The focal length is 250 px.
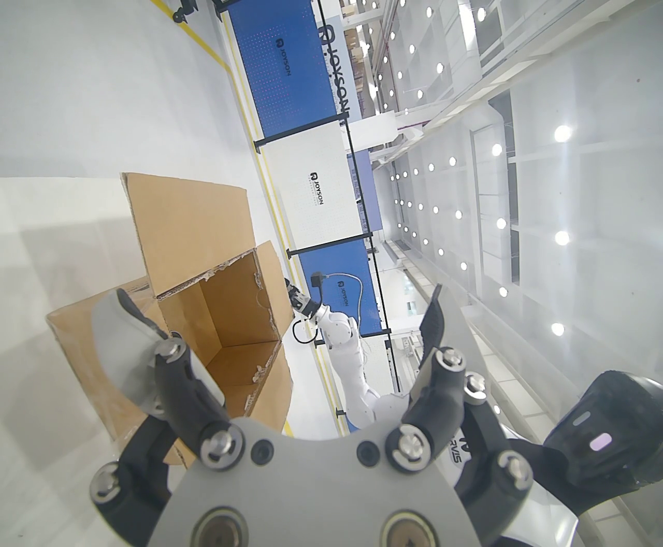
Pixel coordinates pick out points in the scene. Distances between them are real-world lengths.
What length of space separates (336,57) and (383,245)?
5592 millimetres

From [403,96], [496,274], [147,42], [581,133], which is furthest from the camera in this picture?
[403,96]

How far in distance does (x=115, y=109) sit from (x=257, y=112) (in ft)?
6.924

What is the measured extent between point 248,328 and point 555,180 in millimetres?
5600

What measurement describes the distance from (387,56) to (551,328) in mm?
7817

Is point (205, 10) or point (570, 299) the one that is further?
point (570, 299)

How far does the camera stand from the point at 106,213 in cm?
37.2

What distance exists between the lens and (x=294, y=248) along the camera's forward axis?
3298 mm

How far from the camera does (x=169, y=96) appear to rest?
154.8 centimetres

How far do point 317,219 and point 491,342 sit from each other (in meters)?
5.591

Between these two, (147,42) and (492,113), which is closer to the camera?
(147,42)

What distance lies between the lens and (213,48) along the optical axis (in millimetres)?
2346

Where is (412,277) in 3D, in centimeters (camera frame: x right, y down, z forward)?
(281.4, -0.4, 731.0)

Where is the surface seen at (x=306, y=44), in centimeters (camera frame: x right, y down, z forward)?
(-10.9, -256.3, 258.8)

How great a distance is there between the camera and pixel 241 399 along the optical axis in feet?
1.366

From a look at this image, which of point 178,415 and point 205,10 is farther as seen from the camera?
point 205,10

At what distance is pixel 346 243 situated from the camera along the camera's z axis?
3.174 meters

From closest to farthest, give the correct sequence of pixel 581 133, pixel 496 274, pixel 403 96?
1. pixel 581 133
2. pixel 496 274
3. pixel 403 96

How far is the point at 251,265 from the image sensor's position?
0.536 meters

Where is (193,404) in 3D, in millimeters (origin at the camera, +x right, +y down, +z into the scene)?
(-36, 37, 71)

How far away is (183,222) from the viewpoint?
11.36 inches

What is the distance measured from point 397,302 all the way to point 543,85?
5.121 m

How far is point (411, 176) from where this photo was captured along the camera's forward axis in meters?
7.434
